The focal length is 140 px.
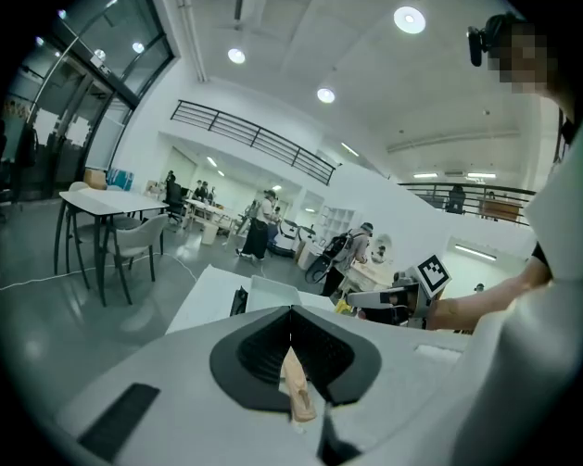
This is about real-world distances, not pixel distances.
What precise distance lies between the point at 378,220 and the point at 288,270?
7.435 ft

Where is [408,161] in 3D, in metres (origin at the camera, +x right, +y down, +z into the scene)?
(5.419, -3.358, 5.049)

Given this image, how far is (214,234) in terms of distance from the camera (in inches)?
106.14

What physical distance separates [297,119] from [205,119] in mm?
3151

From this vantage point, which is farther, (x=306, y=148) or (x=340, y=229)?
(x=306, y=148)

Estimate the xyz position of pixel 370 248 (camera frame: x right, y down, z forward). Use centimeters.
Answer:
(159.4, 31.5, 262.1)

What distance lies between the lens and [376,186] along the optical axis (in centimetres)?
295.0

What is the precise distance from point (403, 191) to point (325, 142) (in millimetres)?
4499

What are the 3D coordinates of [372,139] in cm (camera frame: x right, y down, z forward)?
(348.7, -408.9, 499.0)

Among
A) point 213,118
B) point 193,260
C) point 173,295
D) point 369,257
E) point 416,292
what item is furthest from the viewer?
point 213,118

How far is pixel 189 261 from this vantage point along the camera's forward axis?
5.834 ft

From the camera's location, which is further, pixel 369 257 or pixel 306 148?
pixel 306 148

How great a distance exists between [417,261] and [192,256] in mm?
3568

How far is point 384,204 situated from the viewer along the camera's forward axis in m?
2.626

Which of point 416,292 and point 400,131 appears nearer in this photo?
point 416,292

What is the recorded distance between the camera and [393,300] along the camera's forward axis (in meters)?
0.191

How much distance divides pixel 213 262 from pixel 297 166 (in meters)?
4.098

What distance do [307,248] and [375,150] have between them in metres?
5.530

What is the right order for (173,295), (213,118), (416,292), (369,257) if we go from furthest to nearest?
(213,118) > (369,257) > (173,295) > (416,292)

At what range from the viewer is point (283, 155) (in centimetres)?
431.7

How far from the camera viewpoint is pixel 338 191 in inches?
170.02

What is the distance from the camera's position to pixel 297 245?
14.185 feet

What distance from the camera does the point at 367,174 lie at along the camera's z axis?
3347 millimetres
